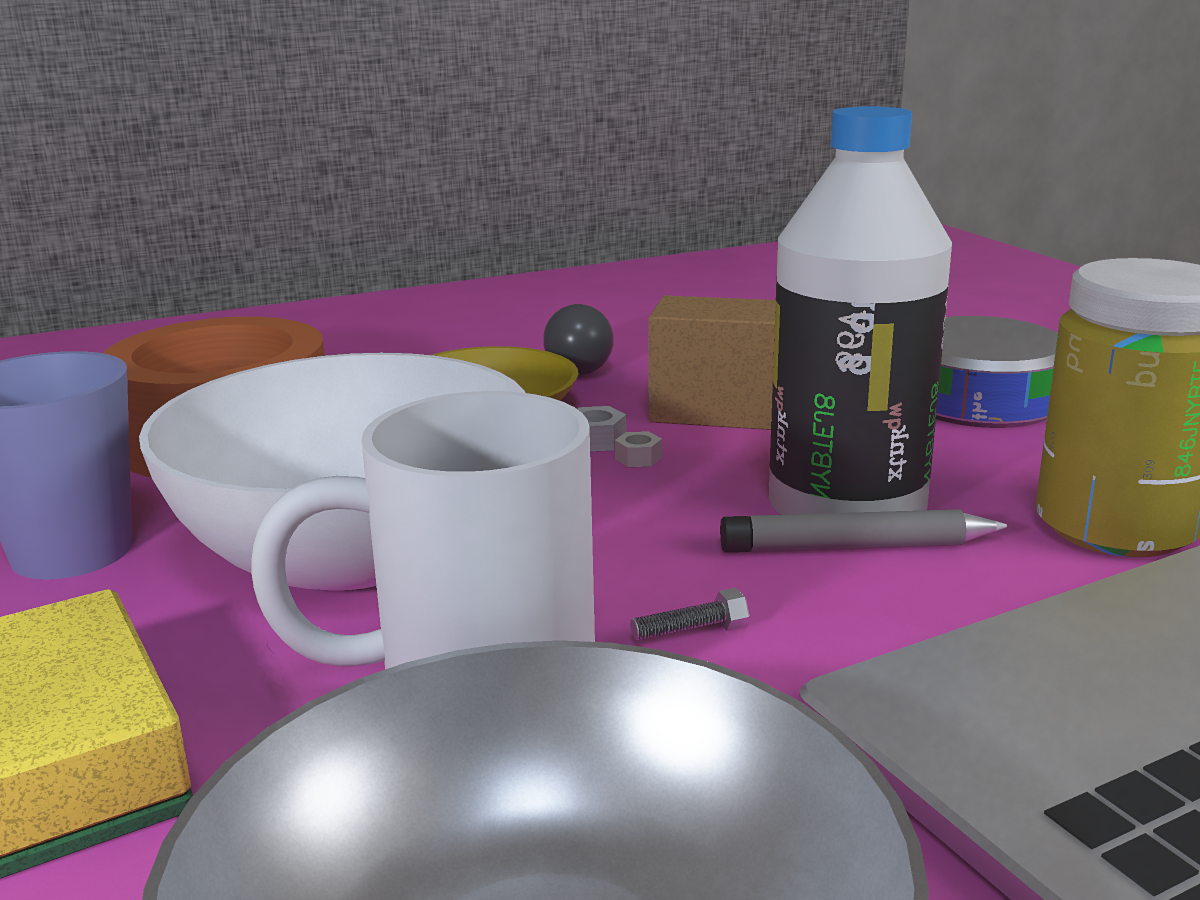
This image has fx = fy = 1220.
Would the marker located at (852, 530) be farther from the viewpoint than the mug located at (453, 530)?
Yes.

Camera distance of the spot at (837, 314)? No need to be exact. Tell me briefly.
Somewhere near 0.47 m.

How far is the bolt located at (695, 616) from where the picture was taken? No need to be exact. Tell me briefly.
Somewhere near 0.43 m.

The bolt located at (695, 616) to the mug located at (453, 530), how far? No need to be exact. Tell me briefly.
0.12 m or so.

